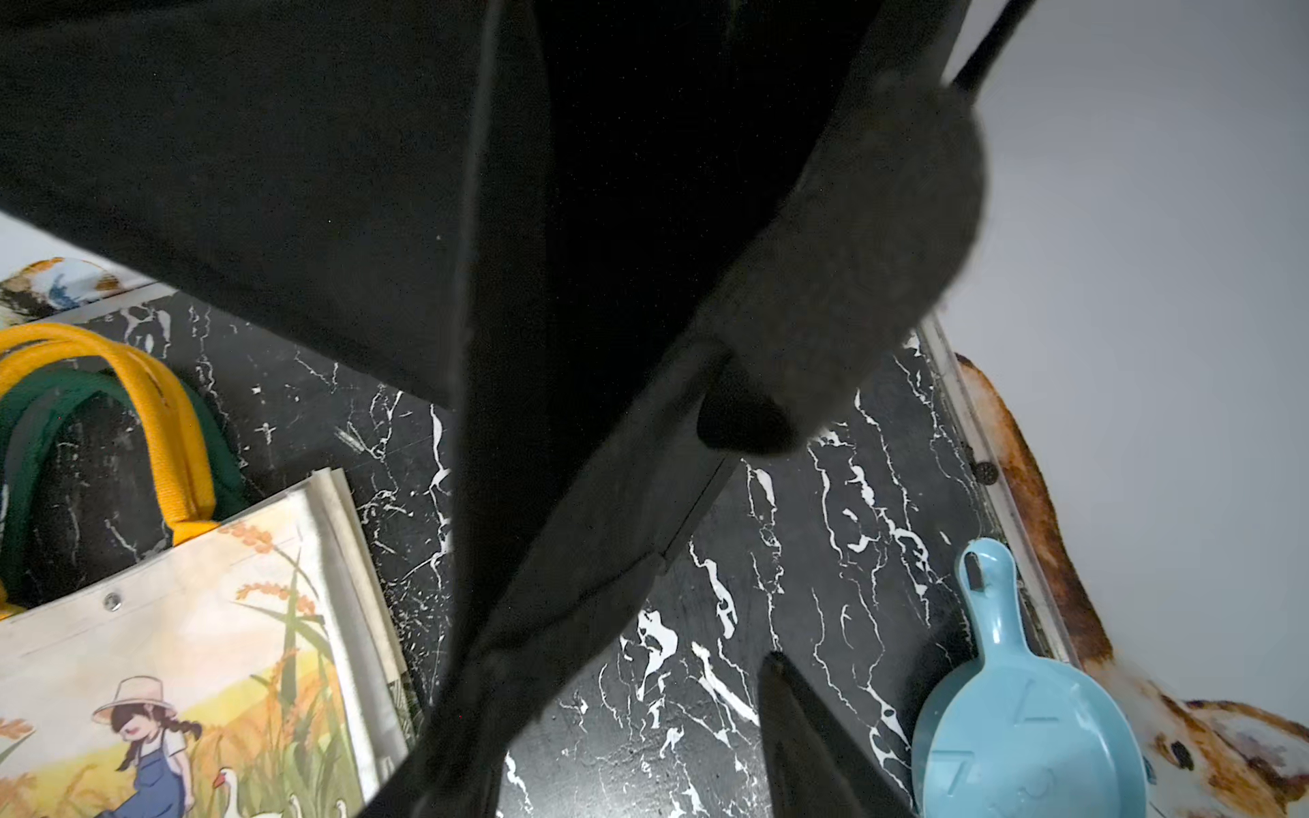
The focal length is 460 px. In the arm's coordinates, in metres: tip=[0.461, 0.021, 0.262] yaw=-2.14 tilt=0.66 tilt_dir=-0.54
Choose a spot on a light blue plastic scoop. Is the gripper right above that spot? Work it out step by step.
Light blue plastic scoop: pixel (1025, 745)
Going straight down, the gripper lands at: (645, 559)
Error right in the picture ≈ 0.254 m
Error up in the picture ≈ -0.108 m
Picture right, in the arm's axes = (cos(yaw), sin(yaw)) = (cos(-2.14), sin(-2.14)) = (-0.539, -0.842)
Picture up, in the arm's axes = (-sin(yaw), cos(yaw)) = (0.842, -0.539)
Move = error right × picture right + error up × picture up = 0.254 × (-0.539, -0.842) + (-0.108) × (0.842, -0.539) = (-0.228, -0.156) m
Target = tip + move = (0.461, 0.021) + (-0.228, -0.156) = (0.233, -0.135) m
Distance to move = √((-0.228)² + (-0.156)²) = 0.276 m
Lined up (within 0.02 m)? 0.276 ≥ 0.02, so no
